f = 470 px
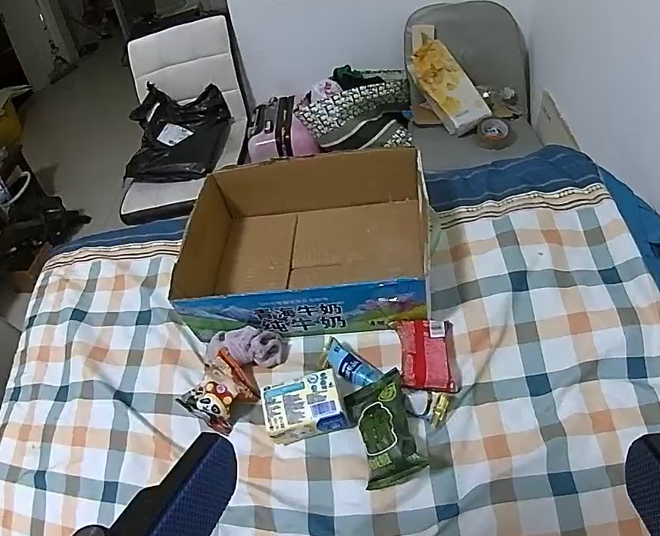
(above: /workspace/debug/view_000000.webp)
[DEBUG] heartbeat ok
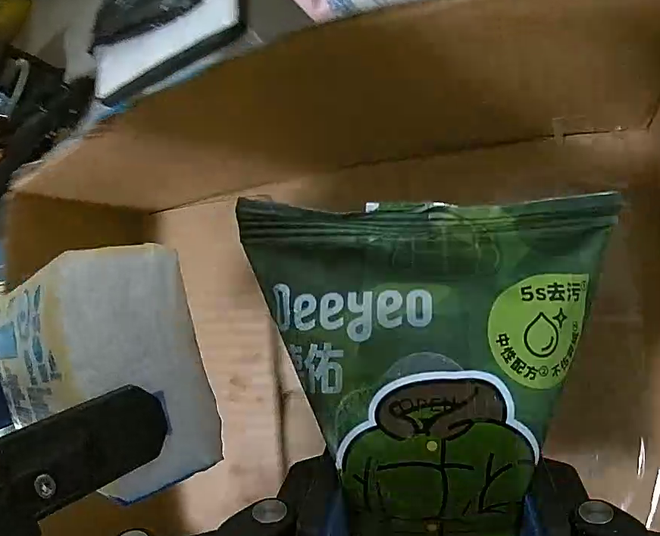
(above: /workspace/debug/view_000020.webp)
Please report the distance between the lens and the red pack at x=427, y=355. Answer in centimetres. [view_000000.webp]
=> 53.7
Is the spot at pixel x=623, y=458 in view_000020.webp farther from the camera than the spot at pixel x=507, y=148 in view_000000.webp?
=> No.
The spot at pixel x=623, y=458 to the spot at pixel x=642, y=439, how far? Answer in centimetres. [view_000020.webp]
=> 1.2
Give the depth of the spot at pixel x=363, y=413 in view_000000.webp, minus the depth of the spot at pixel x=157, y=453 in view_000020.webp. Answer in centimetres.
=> 40.4
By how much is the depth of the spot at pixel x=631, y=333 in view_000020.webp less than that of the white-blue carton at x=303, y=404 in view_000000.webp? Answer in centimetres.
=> 34.4
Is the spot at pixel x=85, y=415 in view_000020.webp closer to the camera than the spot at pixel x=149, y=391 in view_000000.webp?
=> Yes.
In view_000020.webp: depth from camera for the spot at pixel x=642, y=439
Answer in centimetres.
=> 15.9
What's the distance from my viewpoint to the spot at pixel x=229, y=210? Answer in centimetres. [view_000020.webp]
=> 27.4
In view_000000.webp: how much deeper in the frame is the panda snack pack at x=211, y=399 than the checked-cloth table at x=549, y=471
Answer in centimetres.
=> 8.9
